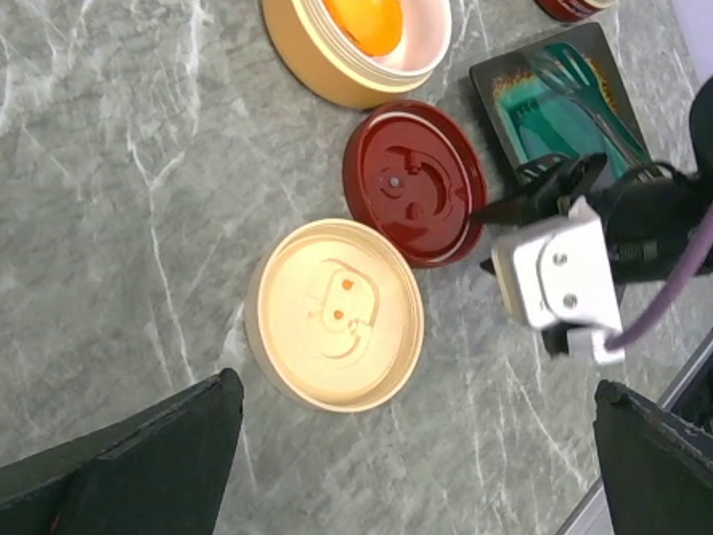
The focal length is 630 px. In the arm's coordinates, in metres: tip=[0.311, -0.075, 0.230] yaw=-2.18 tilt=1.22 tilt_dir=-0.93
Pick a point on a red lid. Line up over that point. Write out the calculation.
Red lid: pixel (413, 175)
Where the gripper would land: (145, 421)
Error right in the picture ≈ 0.162 m
Error up in the picture ≈ 0.181 m
Picture right, in the arm's axes = (cos(yaw), sin(yaw)) = (cos(-2.18), sin(-2.18)) = (-0.572, -0.820)
Picture up, in the arm's axes = (-sin(yaw), cos(yaw)) = (0.820, -0.572)
Move = error right * picture right + error up * picture up = 0.162 * (-0.572, -0.820) + 0.181 * (0.820, -0.572) = (0.056, -0.236) m
Target = tip + move = (0.311, -0.075) + (0.056, -0.236) = (0.367, -0.311) m
Distance to move = sqrt(0.056^2 + (-0.236)^2) = 0.243 m
Lined up already (within 0.02 m)? 0.243 >= 0.02, so no
